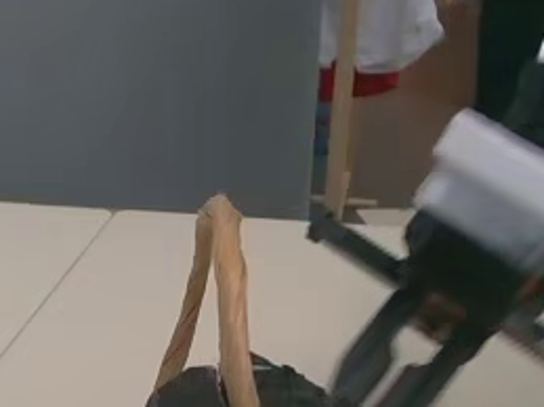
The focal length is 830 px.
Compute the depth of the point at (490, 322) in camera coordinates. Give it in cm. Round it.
Roughly 27 centimetres.
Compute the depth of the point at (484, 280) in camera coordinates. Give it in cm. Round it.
Roughly 26 centimetres.
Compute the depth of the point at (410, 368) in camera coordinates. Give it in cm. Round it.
Roughly 30 centimetres.
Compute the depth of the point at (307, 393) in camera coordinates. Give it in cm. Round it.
Roughly 8 centimetres.
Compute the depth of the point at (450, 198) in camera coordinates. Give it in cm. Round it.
Roughly 26 centimetres.
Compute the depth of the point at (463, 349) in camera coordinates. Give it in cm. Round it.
Roughly 29 centimetres.
